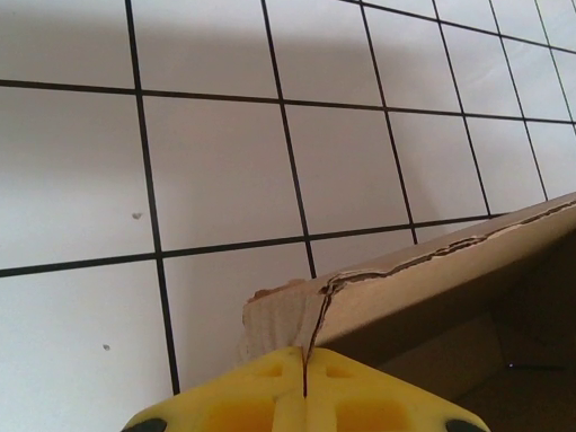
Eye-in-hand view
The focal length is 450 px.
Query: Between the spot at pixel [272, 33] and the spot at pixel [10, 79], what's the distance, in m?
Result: 0.177 m.
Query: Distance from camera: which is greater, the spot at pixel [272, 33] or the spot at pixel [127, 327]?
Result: The spot at pixel [272, 33].
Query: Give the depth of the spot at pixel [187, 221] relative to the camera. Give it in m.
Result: 0.266 m.
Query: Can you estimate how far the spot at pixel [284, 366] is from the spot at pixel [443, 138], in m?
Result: 0.359 m.
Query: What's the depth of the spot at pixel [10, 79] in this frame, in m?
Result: 0.236 m.
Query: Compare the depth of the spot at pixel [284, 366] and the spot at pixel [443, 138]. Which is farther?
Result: The spot at pixel [443, 138].
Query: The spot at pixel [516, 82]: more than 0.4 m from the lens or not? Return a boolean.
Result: True
